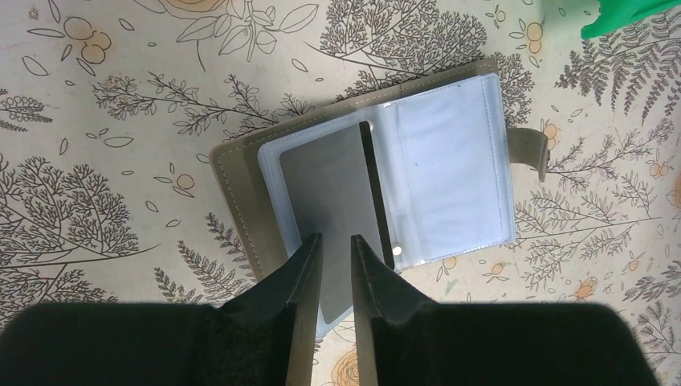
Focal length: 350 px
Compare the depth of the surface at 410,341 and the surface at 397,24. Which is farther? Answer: surface at 397,24
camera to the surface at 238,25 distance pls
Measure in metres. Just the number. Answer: 0.151
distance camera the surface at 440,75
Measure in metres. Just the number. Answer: 0.181
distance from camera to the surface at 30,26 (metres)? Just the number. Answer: 0.132
